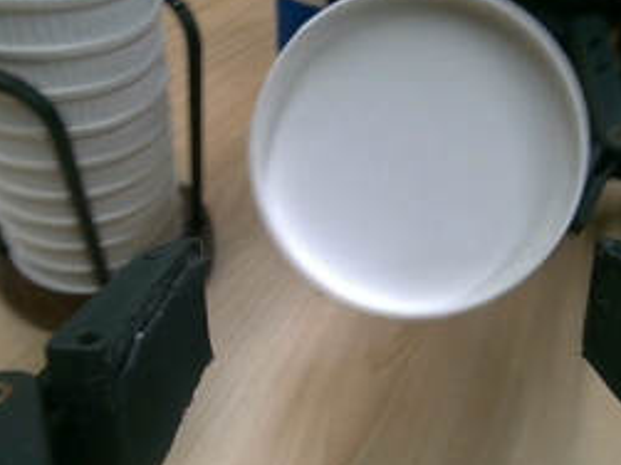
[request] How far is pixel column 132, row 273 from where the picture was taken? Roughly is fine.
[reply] It's roughly 0.09 metres from the lens.
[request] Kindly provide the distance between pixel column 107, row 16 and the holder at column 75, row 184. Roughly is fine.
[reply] Around 0.06 metres.
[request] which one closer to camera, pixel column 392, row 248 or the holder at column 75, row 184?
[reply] Pretty sure it's pixel column 392, row 248.
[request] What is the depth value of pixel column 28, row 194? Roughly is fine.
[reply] Somewhere near 0.21 metres.
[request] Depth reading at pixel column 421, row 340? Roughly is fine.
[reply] Depth: 0.27 metres.
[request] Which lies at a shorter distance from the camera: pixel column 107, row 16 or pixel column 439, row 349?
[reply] Pixel column 107, row 16 is closest.
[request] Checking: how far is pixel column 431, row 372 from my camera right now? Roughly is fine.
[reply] Estimated at 0.26 metres.
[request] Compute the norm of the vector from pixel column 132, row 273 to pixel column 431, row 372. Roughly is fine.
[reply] Just about 0.20 metres.
